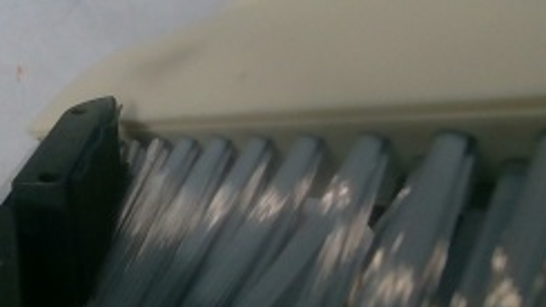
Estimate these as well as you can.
**Question:** Is the surface at column 70, row 136 nearer to the camera than the surface at column 132, row 36, or the other way round?
**Answer:** the surface at column 70, row 136

**Question:** What's farther from the viewpoint: the surface at column 83, row 34 or the surface at column 36, row 192?
**Answer:** the surface at column 83, row 34

**Question:** the camera and the surface at column 143, row 18 less than 23 cm apart?
**Answer:** yes

